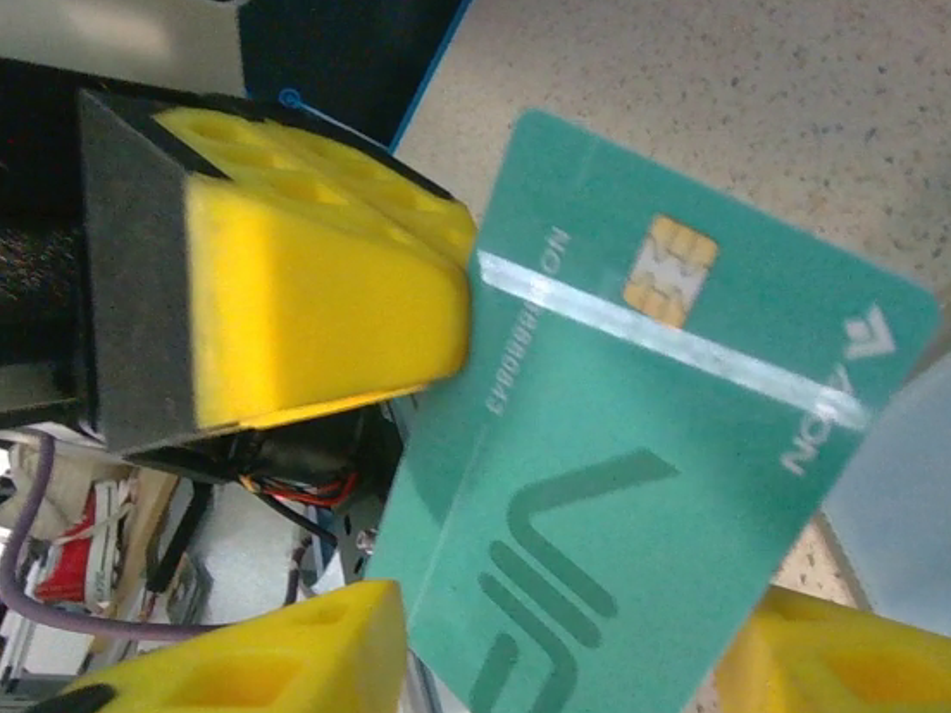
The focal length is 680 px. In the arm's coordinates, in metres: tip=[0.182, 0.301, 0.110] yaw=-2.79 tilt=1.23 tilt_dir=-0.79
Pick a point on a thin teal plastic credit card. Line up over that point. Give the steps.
Thin teal plastic credit card: pixel (684, 364)
Going straight down, the gripper lands at: (557, 613)
Error right in the image ≈ 0.036 m
Error up in the image ≈ 0.019 m
Image right, in the arm's axes = (cos(yaw), sin(yaw)) = (cos(-2.79), sin(-2.79)) = (-0.939, -0.344)
Image up, in the arm's axes = (-sin(yaw), cos(yaw)) = (0.344, -0.939)
Move = error right * image right + error up * image up = 0.036 * (-0.939, -0.344) + 0.019 * (0.344, -0.939) = (-0.027, -0.030) m
Target = tip + move = (0.182, 0.301) + (-0.027, -0.030) = (0.155, 0.271) m
Length of the move = sqrt((-0.027)^2 + (-0.030)^2) = 0.040 m
Lined up before the move (within 0.02 m)? 0.040 >= 0.02, so no
